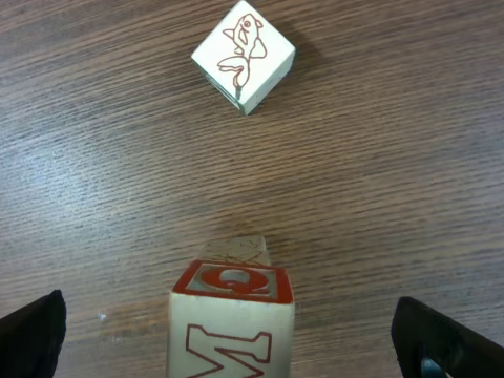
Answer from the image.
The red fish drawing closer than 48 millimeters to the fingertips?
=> Nope.
